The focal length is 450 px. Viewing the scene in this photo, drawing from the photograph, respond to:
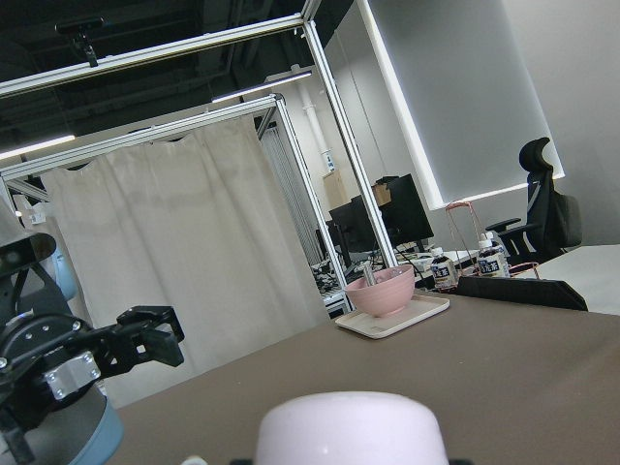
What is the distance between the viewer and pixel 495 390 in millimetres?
606

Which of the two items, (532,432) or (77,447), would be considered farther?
(532,432)

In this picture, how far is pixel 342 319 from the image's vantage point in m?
1.295

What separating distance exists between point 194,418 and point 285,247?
43.59 inches

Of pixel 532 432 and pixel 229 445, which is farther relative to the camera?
pixel 229 445

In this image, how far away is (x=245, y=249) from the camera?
76.38 inches

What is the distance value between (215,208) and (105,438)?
158.0 centimetres

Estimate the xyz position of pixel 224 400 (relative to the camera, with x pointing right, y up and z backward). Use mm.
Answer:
(-188, -367, -970)

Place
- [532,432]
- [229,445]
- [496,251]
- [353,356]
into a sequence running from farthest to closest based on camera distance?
[496,251]
[353,356]
[229,445]
[532,432]

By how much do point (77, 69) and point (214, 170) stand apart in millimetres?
766

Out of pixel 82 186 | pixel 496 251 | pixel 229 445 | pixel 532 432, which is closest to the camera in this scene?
pixel 532 432

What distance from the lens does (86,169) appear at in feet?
6.013

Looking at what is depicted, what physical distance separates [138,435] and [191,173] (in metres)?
1.212

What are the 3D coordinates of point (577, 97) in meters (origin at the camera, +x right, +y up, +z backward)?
(1.664, 0.835, -2.789)

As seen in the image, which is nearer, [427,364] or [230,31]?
[427,364]

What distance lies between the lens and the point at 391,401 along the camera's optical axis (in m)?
0.130

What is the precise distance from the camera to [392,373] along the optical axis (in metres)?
0.792

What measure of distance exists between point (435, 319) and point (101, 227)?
1.406m

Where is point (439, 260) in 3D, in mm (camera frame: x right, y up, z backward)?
(359, -81, -1254)

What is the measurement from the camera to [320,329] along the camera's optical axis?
1.301 m

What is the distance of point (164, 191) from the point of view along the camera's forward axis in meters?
1.893

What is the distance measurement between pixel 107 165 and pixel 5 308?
1609mm

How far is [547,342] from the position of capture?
0.692 meters
